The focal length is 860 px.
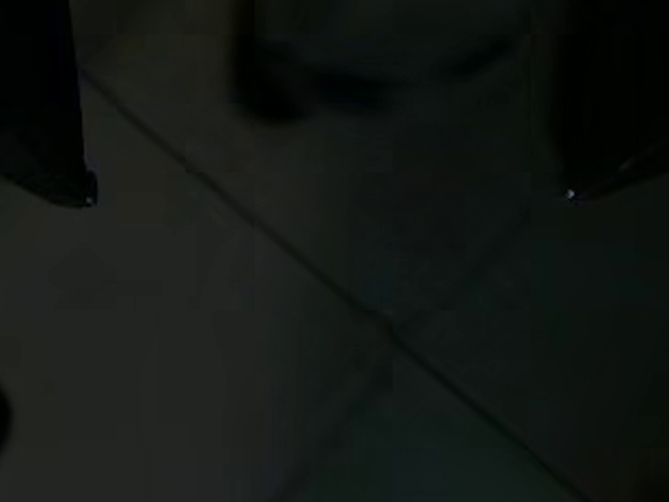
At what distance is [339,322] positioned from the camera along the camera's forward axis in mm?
700

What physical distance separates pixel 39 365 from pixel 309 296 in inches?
9.01

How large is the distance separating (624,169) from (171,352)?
0.621 metres

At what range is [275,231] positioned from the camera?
0.686 metres

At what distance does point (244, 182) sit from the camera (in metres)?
0.679

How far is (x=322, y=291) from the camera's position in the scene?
69.6cm

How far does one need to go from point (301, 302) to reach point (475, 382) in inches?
6.34

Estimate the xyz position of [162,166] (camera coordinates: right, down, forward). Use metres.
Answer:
(-0.136, -0.066, 0.671)

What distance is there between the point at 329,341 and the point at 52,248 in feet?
0.774

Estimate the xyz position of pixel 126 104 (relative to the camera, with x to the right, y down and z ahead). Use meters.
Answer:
(-0.163, -0.115, 0.663)

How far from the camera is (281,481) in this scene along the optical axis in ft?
2.334

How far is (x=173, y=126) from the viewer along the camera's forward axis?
2.191 ft

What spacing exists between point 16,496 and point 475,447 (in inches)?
15.37

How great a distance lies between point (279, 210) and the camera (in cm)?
68.4

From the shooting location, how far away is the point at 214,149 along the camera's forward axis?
673 mm

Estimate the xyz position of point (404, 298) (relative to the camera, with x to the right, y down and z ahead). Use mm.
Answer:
(56, 39, 704)

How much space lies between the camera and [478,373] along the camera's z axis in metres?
0.719
